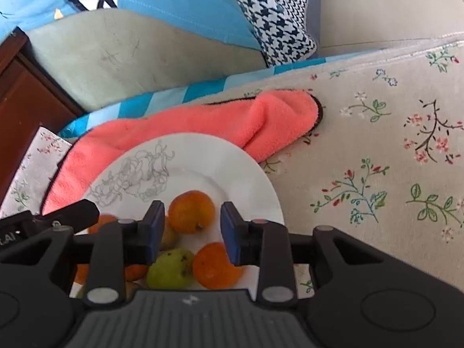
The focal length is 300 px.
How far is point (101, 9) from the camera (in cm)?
30.3
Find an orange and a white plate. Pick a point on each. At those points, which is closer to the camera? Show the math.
Orange: pixel (192, 211), depth ~ 20.1 cm
White plate: pixel (168, 166), depth ~ 25.0 cm
Depths: 20.1 < 25.0
Closer: orange
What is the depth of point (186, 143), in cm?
24.7
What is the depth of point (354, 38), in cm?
70.1
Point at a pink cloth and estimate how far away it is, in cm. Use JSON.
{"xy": [263, 124], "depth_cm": 22.9}
